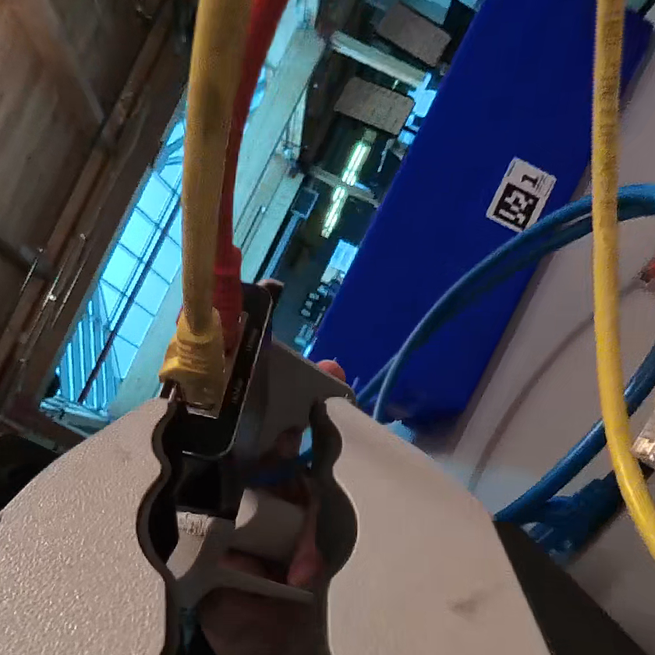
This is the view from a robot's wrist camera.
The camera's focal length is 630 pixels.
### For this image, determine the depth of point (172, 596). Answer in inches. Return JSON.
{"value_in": 2.9}

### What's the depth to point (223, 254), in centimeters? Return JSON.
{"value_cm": 13.3}

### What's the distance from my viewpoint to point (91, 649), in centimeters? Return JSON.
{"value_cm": 6.4}

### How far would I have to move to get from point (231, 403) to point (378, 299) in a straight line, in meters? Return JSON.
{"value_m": 0.254}

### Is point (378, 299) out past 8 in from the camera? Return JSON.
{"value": true}

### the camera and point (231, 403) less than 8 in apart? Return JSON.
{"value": true}

